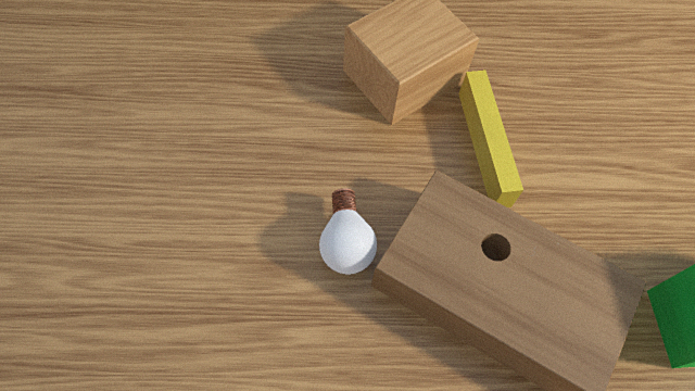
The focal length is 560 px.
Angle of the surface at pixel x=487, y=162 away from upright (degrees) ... 1
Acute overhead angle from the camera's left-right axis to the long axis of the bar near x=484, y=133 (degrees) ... 82
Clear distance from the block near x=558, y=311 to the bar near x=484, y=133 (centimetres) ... 1.2
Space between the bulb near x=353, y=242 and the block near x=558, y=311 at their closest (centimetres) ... 0.5
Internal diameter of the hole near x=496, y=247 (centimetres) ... 1.6
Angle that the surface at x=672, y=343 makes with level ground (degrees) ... 90
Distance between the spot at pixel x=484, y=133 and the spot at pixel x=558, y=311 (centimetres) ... 11.5
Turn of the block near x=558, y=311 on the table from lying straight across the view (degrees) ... 31
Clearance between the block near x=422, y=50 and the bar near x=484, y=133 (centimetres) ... 0.5
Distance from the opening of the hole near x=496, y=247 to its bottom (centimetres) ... 2.3
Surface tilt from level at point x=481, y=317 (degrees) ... 0
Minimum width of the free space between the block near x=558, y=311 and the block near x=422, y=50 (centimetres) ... 5.4
